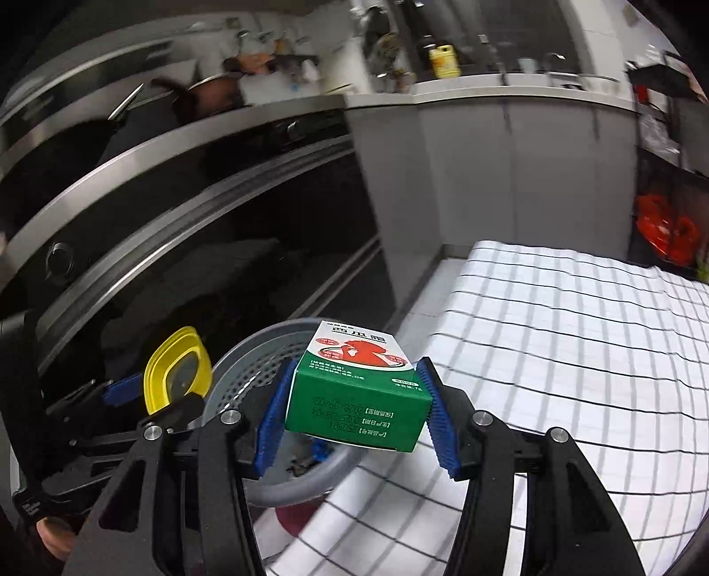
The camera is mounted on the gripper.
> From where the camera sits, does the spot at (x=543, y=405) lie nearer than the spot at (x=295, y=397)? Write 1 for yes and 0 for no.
0
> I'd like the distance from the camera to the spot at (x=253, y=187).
0.427 m
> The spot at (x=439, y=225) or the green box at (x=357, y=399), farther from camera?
the spot at (x=439, y=225)
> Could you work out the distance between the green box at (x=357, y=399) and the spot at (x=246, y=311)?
0.429 m
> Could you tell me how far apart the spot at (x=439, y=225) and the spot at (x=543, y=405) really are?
1.078 m
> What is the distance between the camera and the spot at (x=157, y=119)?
0.422 m
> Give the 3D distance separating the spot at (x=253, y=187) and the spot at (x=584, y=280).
0.578 m
